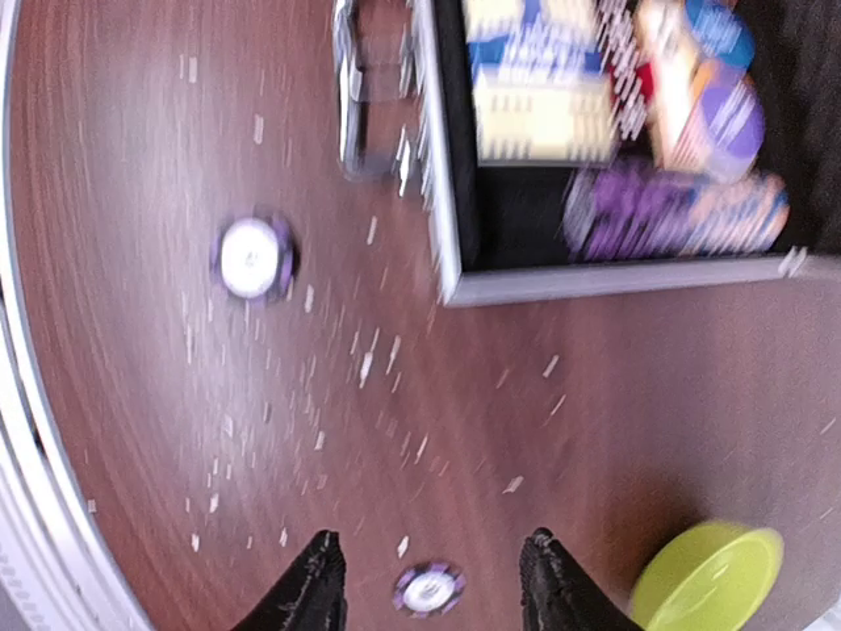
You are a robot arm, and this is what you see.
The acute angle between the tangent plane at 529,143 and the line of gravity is 88 deg.
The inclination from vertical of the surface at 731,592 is 16 deg.
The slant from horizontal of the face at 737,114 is 2 deg.
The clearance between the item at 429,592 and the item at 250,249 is 0.174 m.
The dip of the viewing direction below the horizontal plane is 80 deg.
